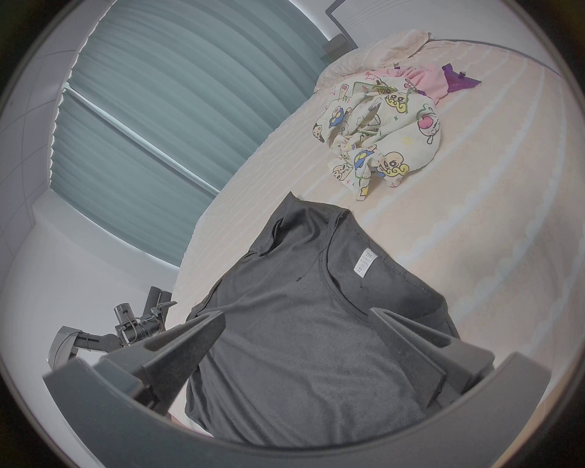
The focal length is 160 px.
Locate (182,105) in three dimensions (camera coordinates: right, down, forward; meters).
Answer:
(-0.941, -1.108, 0.950)

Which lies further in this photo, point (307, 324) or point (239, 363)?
point (239, 363)

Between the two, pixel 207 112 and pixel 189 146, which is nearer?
pixel 207 112

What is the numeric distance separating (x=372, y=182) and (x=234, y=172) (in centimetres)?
154.7

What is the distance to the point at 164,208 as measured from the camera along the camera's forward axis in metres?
1.548

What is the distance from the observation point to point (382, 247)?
0.175m

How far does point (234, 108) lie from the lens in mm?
1091

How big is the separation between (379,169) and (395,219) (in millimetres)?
69

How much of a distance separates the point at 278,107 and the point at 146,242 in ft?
7.985

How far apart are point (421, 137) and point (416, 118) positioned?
2.9cm

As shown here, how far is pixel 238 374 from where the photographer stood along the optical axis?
0.214 meters

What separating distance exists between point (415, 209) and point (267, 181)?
0.479m

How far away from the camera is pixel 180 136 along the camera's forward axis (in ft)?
3.672

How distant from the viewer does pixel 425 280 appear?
0.410 feet

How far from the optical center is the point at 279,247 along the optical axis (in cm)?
30.0

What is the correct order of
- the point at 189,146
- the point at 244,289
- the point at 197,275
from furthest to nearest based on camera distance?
the point at 189,146
the point at 197,275
the point at 244,289

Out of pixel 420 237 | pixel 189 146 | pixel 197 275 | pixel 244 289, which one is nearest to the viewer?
pixel 420 237

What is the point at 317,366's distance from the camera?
0.492 ft

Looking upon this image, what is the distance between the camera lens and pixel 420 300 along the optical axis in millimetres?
117

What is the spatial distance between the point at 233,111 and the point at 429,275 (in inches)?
63.33

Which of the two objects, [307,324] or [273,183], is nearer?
[307,324]

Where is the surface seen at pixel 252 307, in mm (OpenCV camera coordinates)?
(-75, 137, 277)

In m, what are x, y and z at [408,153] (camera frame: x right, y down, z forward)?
(0.156, -0.109, 0.167)
